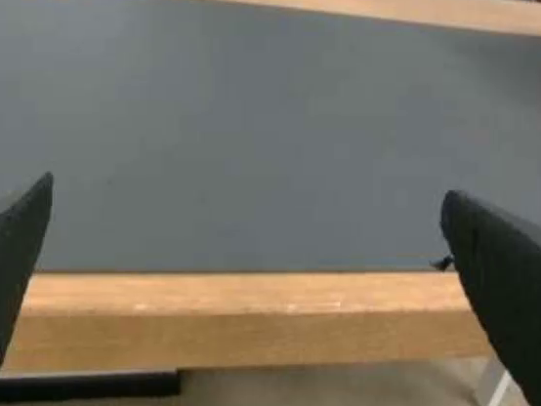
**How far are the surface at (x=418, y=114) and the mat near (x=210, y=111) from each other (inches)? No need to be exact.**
about 6 inches

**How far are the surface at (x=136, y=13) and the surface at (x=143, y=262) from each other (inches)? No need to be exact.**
about 12 inches

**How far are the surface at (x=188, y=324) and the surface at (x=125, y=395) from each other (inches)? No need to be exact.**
about 41 inches

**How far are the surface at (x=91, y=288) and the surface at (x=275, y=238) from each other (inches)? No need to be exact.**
about 3 inches

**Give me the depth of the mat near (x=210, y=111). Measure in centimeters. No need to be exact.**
about 31 centimeters

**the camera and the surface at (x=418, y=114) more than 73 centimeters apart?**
no

